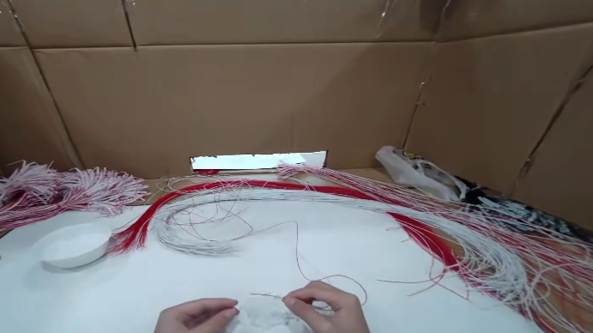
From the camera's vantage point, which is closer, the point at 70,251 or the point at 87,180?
the point at 70,251

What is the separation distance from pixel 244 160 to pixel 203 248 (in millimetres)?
426

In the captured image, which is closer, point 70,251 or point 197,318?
point 197,318

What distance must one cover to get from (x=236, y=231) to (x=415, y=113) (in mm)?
662

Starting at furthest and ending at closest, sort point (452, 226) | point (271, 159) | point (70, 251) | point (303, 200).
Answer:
point (271, 159), point (303, 200), point (452, 226), point (70, 251)

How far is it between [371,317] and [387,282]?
3.09 inches

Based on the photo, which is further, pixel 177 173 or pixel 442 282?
pixel 177 173

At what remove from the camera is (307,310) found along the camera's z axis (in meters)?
0.289

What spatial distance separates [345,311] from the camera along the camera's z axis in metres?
0.288

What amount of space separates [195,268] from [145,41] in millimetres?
629

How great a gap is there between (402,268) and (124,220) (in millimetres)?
542

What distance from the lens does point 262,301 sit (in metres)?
0.363

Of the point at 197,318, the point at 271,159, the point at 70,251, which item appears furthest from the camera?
the point at 271,159

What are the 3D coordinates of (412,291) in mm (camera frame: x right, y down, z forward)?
(165, 240, 415)

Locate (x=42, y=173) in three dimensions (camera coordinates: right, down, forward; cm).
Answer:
(-61.4, 2.1, 58.5)

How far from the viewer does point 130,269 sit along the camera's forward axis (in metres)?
0.399

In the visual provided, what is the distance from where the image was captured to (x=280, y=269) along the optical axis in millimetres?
431

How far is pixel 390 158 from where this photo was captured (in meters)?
0.825

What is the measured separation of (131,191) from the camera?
64.1cm

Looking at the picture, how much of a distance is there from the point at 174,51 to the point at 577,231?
3.026ft

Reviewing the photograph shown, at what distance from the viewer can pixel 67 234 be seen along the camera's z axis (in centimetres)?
45.6

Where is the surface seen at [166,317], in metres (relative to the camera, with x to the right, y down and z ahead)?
(-0.141, 0.220, 0.271)

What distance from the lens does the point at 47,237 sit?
448 millimetres
